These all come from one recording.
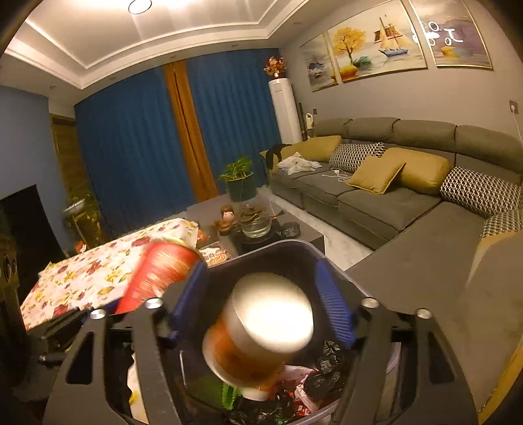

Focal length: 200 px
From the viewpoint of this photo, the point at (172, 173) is 2.81 m away.
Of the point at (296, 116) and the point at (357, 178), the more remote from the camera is the point at (296, 116).
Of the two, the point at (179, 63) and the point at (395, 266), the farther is the point at (179, 63).
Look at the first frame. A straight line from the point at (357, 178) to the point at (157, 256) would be 1.60 m long.
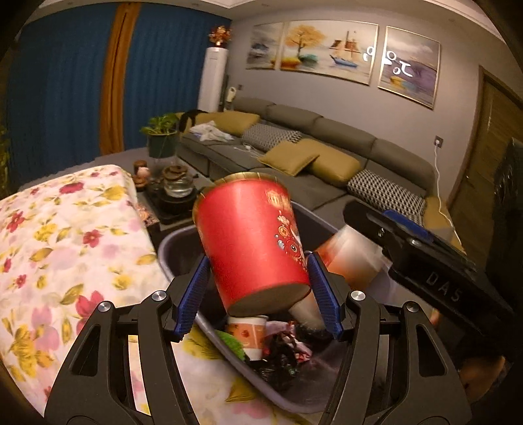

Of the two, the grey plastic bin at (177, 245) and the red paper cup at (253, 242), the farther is the grey plastic bin.
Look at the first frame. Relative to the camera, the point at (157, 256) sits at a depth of 0.14 m.
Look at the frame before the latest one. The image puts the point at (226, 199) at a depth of 1.85 m.
